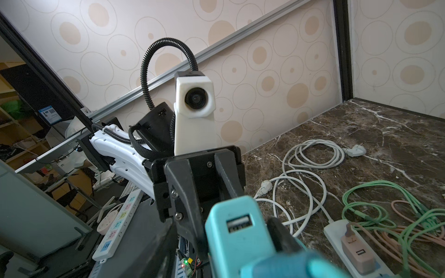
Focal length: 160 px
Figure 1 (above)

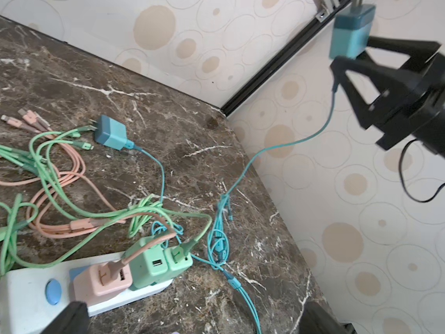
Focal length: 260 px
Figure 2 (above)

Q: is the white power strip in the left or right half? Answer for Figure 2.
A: Left.
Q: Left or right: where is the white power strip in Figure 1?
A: Right.
